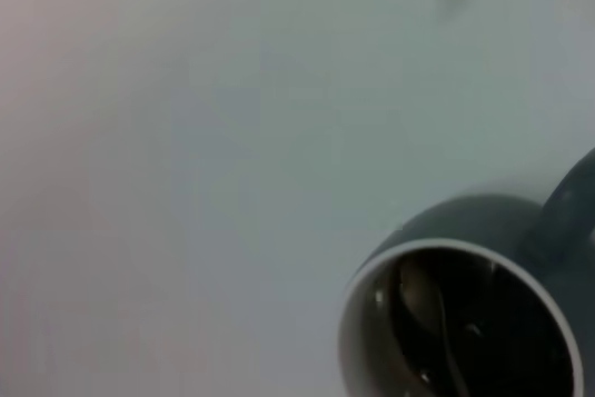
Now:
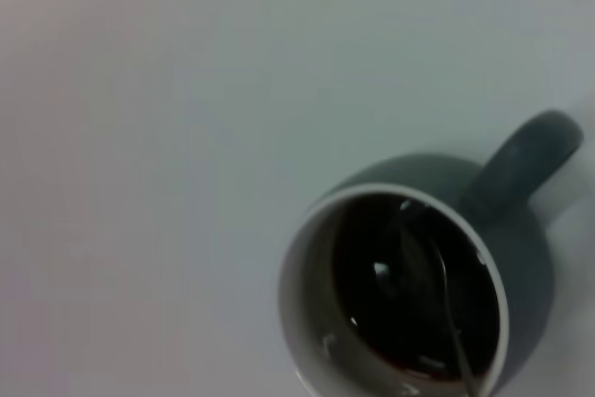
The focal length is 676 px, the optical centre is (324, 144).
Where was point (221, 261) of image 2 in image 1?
[272, 352]
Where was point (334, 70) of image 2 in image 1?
[359, 153]
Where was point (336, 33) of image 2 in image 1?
[356, 117]
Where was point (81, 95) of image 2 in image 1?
[120, 199]
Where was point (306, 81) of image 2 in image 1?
[333, 166]
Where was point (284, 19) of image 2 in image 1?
[304, 107]
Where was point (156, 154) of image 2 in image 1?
[196, 250]
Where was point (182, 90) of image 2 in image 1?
[215, 185]
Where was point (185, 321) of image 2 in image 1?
out of view
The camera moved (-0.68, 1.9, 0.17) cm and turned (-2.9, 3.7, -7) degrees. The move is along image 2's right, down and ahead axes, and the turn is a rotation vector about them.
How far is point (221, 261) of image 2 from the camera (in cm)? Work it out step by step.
Match in image 1: (272, 352)
Lens distortion: small
Corrected for the turn = (272, 352) rotated by (2.9, -3.7, 7) degrees = (206, 306)
Disparity in y = 306 - 261 = 45 px
Pixels from centre = 306 - 144 = 162 px
Depth = (focal length × move down - pixels from centre × move ahead) / disparity = (676 × 1.9 - 162 × 0.17) / 45 = (1284.4 - 27.54) / 45 = 1256.86 / 45 = 27.9 cm
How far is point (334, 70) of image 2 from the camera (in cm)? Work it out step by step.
Match in image 1: (359, 153)
Lens distortion: small
Corrected for the turn = (359, 153) rotated by (2.9, -3.7, 7) degrees = (316, 120)
Disparity in y = 120 - 70 = 50 px
Pixels from centre = 120 - 144 = -24 px
Depth = (focal length × move down - pixels from centre × move ahead) / disparity = (676 × 1.9 - (-24) × 0.17) / 50 = (1284.4 - (-4.08)) / 50 = 1288.48 / 50 = 25.8 cm
